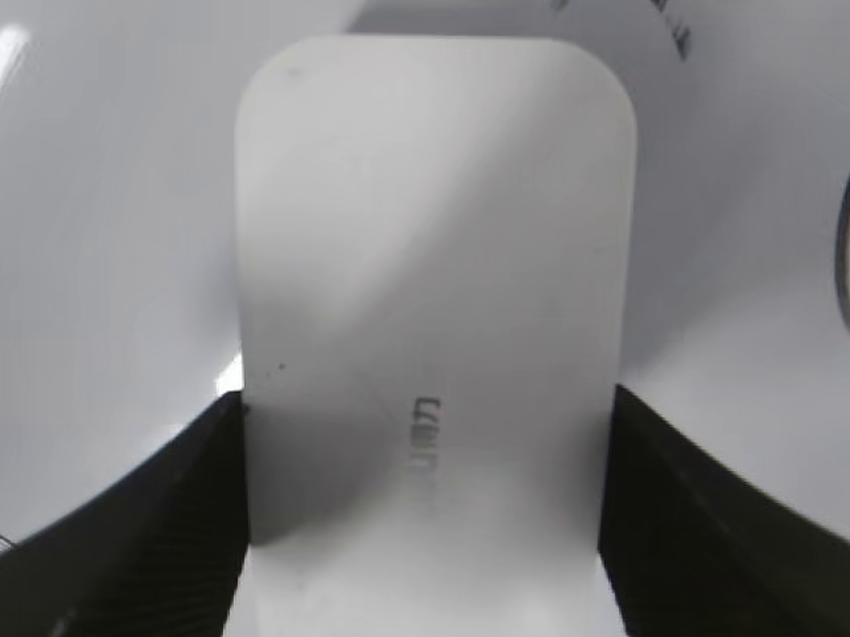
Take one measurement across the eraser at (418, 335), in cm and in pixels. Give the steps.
Physical size ≈ 5.8 cm
Edge pixels: (241, 335), (619, 335)
Size in pixels = 619 - 241 = 378 px
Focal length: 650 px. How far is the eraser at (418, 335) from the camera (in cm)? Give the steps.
Depth = focal length · physical size / size in pixels = 650 · 5.8 / 378 = 10.0 cm
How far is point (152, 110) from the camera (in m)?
0.15
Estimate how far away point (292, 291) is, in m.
0.10
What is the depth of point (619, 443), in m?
0.10
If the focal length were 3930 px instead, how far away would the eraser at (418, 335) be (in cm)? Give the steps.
Depth = focal length · physical size / size in pixels = 3930 · 5.8 / 378 = 60.3 cm
